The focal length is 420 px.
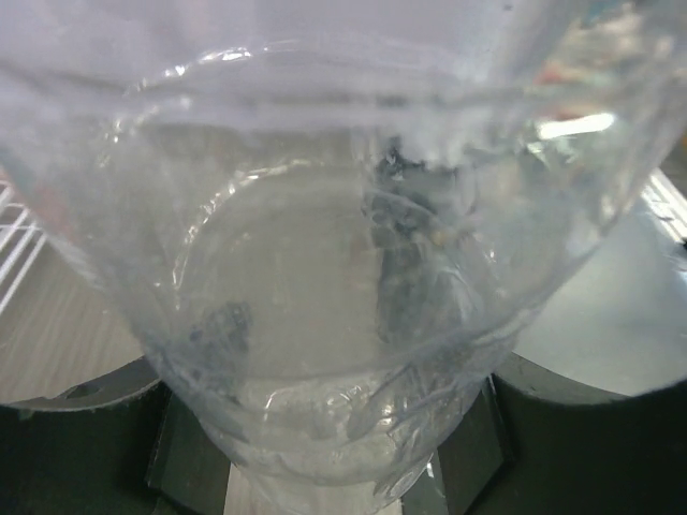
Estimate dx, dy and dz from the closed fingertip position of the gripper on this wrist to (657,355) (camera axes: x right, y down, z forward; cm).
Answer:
(38.4, 9.8, 35.7)

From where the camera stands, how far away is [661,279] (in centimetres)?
60.4

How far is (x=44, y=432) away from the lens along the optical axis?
4.7 centimetres

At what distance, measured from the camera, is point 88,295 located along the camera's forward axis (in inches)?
17.58

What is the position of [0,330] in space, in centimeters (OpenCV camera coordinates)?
(-33.6, 6.9, 40.7)

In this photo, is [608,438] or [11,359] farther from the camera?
[11,359]

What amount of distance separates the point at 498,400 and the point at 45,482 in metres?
0.070

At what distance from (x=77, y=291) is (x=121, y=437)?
1.520 ft

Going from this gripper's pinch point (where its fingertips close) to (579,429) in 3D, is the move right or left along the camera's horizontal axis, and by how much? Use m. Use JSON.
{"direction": "right", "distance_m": 0.033}

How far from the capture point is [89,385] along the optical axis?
0.076m

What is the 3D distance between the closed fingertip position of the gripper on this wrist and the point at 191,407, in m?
0.067

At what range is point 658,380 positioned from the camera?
481 mm

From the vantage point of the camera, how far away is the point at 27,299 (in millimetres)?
432

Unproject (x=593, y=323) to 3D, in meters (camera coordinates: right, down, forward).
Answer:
(0.313, 0.080, 0.527)

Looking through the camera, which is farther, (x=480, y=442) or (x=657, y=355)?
(x=657, y=355)

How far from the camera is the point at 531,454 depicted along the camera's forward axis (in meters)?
0.065

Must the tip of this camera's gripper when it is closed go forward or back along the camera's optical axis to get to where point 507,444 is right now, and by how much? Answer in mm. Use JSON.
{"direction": "back", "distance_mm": 75}

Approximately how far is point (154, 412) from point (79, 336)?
41.8 cm

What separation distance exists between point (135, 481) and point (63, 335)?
1.400 ft

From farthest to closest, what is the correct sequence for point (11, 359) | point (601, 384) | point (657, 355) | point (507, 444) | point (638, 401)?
point (657, 355) > point (601, 384) > point (11, 359) > point (507, 444) > point (638, 401)

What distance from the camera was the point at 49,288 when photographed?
1.463 feet

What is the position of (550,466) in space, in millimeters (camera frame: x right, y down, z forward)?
(30, 30, 61)

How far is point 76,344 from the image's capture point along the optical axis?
409 millimetres

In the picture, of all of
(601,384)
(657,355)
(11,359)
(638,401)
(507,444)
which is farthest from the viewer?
(657,355)

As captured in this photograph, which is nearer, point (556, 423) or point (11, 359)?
point (556, 423)

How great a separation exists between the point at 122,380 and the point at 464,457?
77 millimetres
